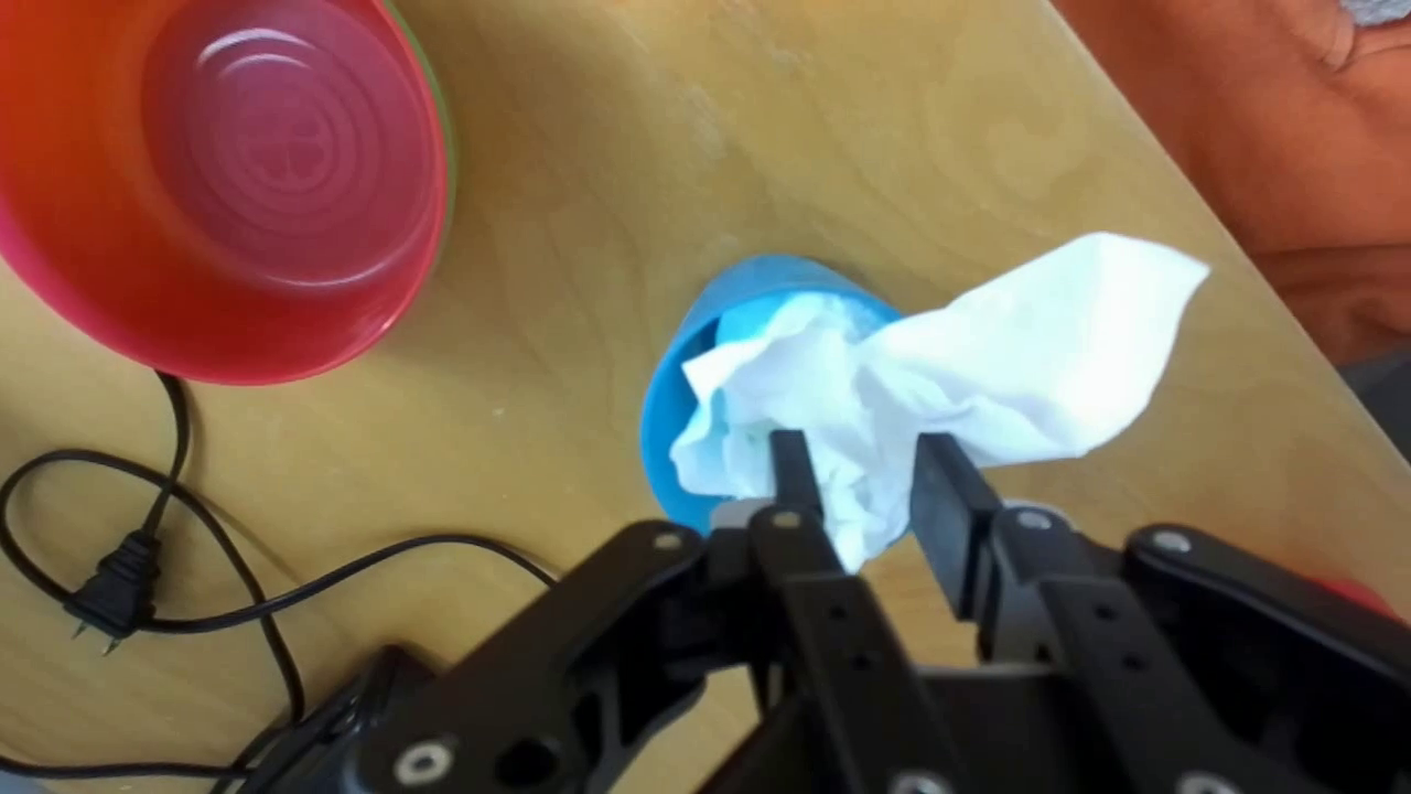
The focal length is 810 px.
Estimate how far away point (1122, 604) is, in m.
0.10
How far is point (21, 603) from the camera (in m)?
0.31
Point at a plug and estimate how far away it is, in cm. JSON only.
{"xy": [110, 604], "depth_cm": 28.7}
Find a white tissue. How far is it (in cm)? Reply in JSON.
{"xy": [1021, 371], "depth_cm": 16.5}
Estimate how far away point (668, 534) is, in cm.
11.9
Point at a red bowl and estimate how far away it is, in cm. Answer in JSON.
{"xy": [227, 185], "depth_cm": 24.1}
